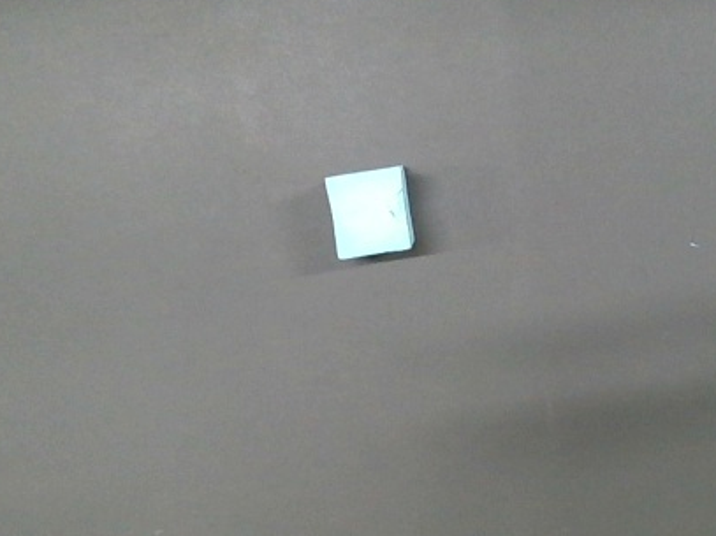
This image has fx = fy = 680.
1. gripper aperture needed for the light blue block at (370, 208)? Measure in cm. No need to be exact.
6 centimetres
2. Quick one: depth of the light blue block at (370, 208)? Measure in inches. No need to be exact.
20 inches
